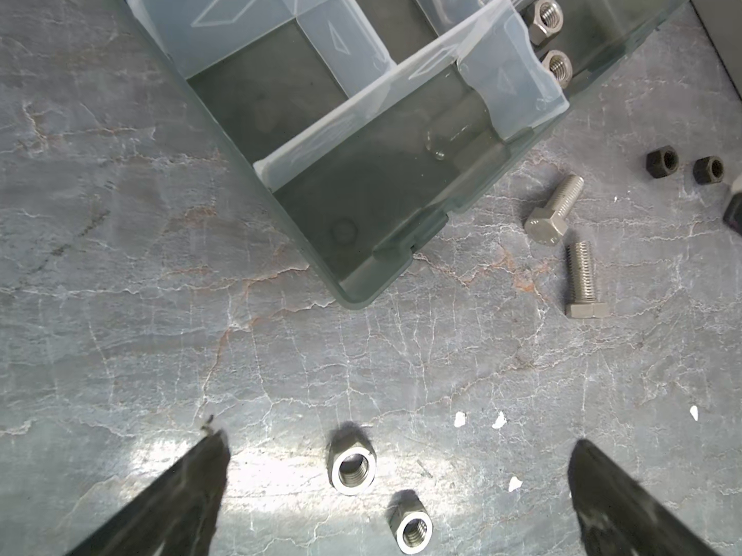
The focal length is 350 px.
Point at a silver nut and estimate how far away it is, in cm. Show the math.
Pixel: (411, 527)
Opposite edges: (392, 532), (427, 514)
Apparent size = sqrt((427 - 392)**2 + (532 - 514)**2) = 39 px
Physical size ~ 2.1 cm
Depth = focal length * physical size / apparent size = 350 * 2.1 / 39 = 18.8 cm
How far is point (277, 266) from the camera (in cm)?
18.5
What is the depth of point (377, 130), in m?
0.205
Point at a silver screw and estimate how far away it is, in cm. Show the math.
Pixel: (587, 306)
Opposite edges: (588, 242), (588, 318)
Apparent size = 318 - 242 = 76 px
Physical size ~ 4.9 cm
Depth = focal length * physical size / apparent size = 350 * 4.9 / 76 = 22.6 cm
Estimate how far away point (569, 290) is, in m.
0.248
